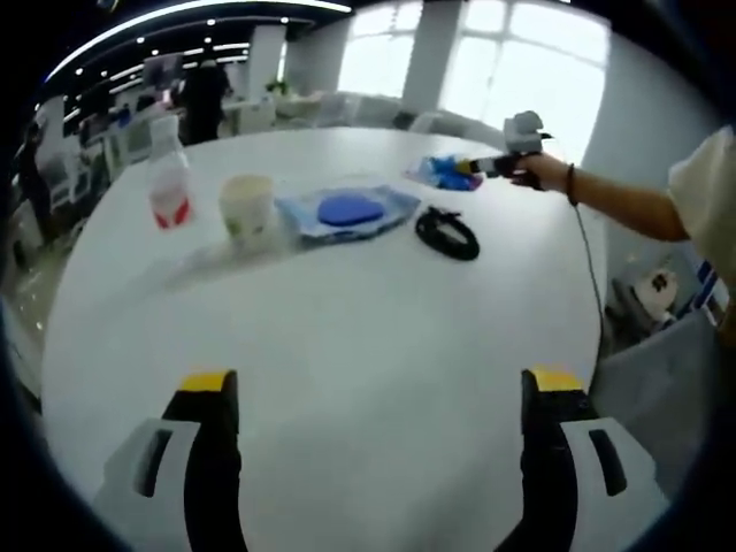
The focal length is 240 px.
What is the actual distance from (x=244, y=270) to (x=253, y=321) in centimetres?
7.3

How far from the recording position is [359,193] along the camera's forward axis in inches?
16.47

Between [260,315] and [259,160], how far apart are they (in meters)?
0.490

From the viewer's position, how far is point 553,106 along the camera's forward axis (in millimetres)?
1402

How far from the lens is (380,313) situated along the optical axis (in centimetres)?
23.9

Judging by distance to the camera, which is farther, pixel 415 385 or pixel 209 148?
pixel 209 148

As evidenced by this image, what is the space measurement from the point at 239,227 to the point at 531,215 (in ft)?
2.251

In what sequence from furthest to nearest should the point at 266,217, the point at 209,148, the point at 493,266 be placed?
the point at 209,148 → the point at 493,266 → the point at 266,217

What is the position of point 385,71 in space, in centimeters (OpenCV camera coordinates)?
(11.6, -285.8, 268.2)

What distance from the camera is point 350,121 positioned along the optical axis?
7.107 ft

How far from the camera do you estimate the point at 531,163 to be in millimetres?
317

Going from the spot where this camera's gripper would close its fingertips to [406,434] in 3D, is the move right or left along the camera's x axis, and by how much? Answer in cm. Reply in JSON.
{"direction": "right", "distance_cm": 2.4}

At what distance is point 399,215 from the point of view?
384 millimetres

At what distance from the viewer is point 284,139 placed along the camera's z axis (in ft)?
2.351

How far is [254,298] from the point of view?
22.2 cm

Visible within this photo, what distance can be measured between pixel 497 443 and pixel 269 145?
85.3cm

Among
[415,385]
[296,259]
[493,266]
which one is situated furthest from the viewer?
[493,266]

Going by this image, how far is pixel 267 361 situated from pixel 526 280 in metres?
0.363

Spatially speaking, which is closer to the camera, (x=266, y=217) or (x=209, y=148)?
(x=266, y=217)

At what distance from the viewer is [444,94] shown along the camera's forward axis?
7.261ft

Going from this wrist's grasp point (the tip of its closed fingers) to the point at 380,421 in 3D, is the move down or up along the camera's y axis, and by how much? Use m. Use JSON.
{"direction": "down", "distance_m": 0.063}

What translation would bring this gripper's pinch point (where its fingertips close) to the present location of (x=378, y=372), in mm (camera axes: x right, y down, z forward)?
(3, 34, 67)

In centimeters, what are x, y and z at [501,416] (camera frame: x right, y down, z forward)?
(11.1, 13.1, 16.8)

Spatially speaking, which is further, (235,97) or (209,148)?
(235,97)

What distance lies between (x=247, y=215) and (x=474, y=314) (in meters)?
0.272

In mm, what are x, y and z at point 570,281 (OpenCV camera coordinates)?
(372, 22, 363)

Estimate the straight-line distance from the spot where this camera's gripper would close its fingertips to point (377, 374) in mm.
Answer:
74
